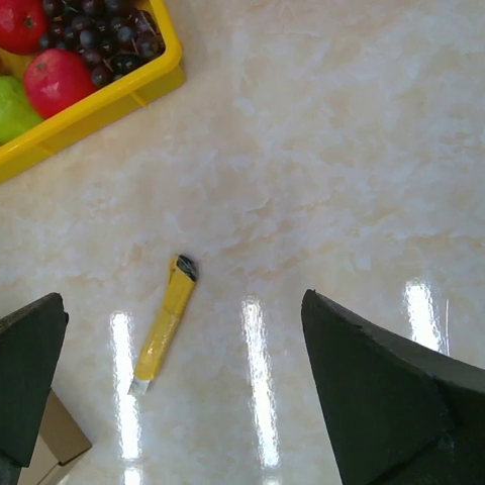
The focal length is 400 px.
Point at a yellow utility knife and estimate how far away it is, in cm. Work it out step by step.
Position in the image: (184, 272)
Endpoints: (142, 394), (188, 257)
Apparent size = √((188 - 142)² + (394 - 257)²) = 145 px
Physical size ≈ 14.7 cm
Distance from the camera = focal length · physical size / apparent size = 400 · 14.7 / 145 = 40.6 cm
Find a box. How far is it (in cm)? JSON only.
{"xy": [63, 442], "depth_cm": 38.5}
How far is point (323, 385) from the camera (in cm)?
12.3
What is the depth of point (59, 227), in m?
0.46
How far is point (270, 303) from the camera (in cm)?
36.7
